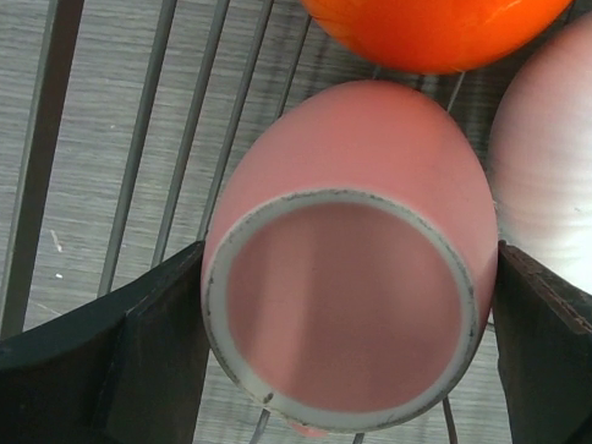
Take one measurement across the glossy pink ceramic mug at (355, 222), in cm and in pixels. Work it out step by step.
Real size ≈ 9.0 cm
Edges: (326, 429), (375, 82)
Size in pixels = √((375 - 326)² + (429 - 82)²) = 350 px
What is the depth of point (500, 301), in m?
0.131
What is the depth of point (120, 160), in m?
0.233
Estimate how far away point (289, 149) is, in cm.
11.8
